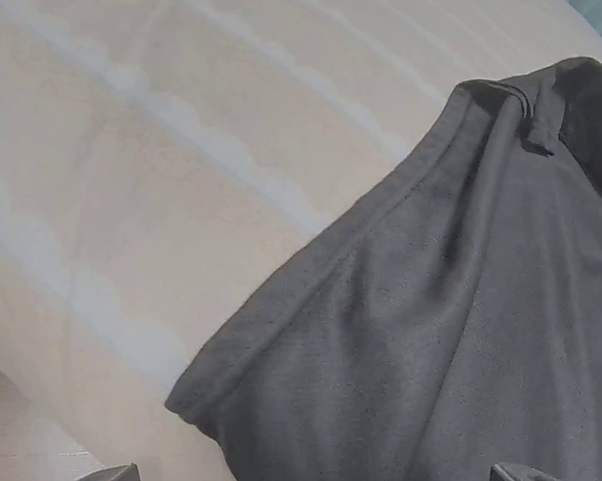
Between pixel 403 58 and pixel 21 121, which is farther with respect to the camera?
pixel 403 58

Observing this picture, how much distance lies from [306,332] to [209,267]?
0.040 meters

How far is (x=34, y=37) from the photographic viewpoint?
0.146 m

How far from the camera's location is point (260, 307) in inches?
4.80

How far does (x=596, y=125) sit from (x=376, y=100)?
0.201 meters

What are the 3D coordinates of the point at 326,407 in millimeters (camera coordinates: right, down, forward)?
(8, 52, 112)

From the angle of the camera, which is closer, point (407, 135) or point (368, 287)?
point (368, 287)

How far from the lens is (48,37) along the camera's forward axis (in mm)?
149

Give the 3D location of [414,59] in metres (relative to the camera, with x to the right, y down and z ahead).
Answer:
(0.079, -0.129, 0.252)

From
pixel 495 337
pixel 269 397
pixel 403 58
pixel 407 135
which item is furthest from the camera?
pixel 403 58

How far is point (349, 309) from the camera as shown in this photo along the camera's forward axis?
0.131 meters

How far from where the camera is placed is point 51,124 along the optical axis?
0.431 ft

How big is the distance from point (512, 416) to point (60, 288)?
0.598 ft

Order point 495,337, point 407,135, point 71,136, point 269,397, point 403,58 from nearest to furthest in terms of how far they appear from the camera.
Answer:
point 269,397, point 71,136, point 495,337, point 407,135, point 403,58

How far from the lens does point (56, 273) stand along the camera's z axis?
0.111 metres

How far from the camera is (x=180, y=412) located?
10.2cm

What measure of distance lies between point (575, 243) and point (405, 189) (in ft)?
0.478

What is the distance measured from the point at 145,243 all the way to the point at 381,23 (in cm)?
24.0

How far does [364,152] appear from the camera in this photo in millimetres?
184

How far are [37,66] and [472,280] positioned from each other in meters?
0.209

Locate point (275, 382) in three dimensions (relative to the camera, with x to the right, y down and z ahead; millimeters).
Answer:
(-8, 43, 111)

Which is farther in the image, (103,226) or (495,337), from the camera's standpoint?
(495,337)

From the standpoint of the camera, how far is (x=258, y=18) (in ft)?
0.681
